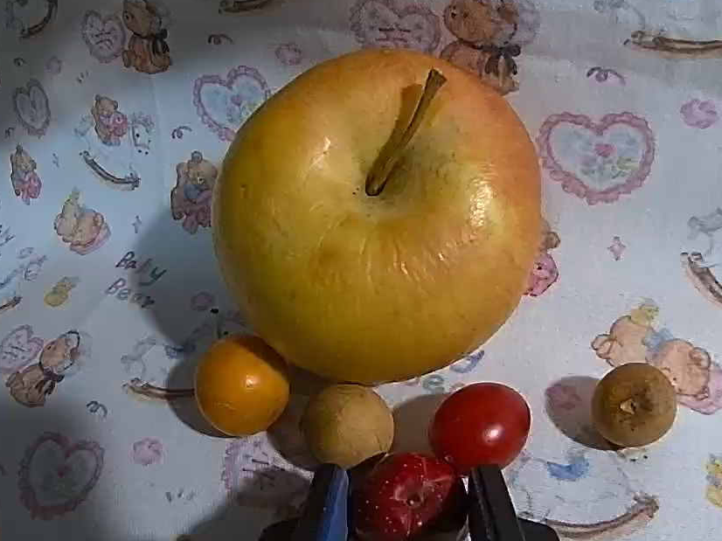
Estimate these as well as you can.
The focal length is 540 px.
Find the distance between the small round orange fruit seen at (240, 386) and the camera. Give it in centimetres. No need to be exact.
14
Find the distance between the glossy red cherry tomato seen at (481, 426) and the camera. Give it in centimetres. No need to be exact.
13
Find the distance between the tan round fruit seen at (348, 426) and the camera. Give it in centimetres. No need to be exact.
13
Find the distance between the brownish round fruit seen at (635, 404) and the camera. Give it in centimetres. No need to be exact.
13
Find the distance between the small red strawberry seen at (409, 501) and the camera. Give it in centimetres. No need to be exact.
12
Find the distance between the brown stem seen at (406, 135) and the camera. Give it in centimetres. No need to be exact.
11
